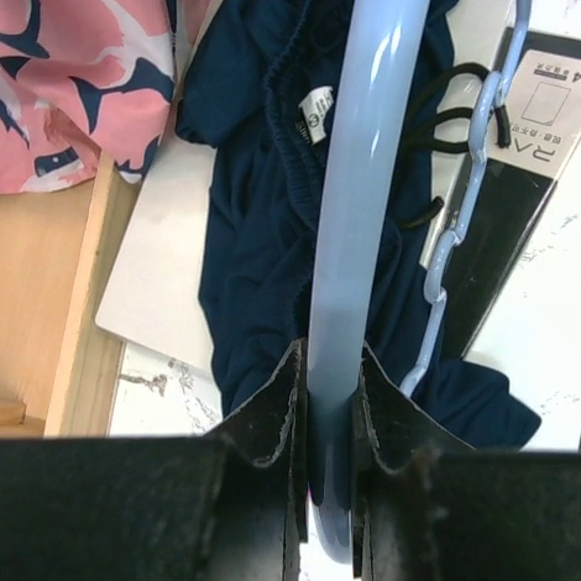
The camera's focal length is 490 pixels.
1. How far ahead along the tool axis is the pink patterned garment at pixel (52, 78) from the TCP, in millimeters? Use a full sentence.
Measured along the approach axis, the fingertips are short of the pink patterned garment at pixel (52, 78) by 249 mm.
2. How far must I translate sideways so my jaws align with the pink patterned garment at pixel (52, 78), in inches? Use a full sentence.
In the left-right direction, the pink patterned garment at pixel (52, 78) is displaced from the claw by 7.8 in to the left.
